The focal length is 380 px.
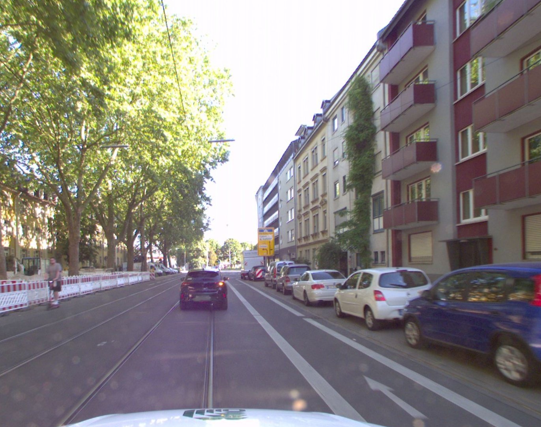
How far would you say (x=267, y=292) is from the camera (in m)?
21.9

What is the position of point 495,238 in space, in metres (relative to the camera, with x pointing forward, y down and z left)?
(16.31, 1.09, -8.45)

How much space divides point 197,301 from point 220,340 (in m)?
5.06

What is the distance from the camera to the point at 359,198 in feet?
90.1

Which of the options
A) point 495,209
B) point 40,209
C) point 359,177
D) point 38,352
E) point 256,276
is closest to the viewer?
point 38,352

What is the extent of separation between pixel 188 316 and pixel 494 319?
309 inches

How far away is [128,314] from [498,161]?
14795 millimetres

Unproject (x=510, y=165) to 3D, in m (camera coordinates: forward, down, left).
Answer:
(14.14, -1.39, -7.59)

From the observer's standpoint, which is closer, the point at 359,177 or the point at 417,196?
the point at 417,196

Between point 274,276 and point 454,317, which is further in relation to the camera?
point 274,276

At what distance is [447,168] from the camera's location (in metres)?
19.6

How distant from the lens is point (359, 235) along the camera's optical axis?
1010 inches

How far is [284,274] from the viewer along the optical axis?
2044 centimetres

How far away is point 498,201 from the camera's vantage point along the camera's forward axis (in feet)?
47.9

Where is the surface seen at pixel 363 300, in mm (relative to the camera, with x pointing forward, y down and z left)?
(9808, 2166, -2235)

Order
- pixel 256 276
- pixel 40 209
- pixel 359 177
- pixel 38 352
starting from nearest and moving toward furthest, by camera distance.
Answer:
pixel 38 352
pixel 359 177
pixel 256 276
pixel 40 209

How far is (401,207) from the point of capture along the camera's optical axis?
2131cm

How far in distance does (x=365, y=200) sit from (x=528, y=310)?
22.1 m

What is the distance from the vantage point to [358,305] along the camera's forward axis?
10.2 meters

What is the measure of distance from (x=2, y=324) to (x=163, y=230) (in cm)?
6011

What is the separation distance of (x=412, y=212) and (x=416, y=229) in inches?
86.8

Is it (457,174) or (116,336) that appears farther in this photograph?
(457,174)

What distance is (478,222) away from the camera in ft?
58.1
